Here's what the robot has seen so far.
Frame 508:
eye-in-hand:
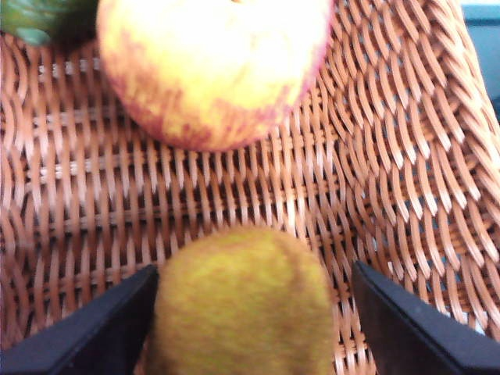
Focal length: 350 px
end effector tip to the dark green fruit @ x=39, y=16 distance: 11.3 cm
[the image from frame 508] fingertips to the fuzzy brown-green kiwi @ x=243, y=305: 3.4 cm
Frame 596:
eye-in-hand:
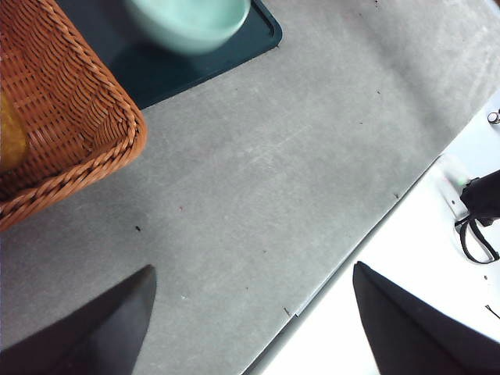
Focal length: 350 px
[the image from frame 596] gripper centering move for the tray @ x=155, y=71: left 10.5 cm, up 5.5 cm
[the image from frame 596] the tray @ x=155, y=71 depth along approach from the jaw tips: 28.3 cm
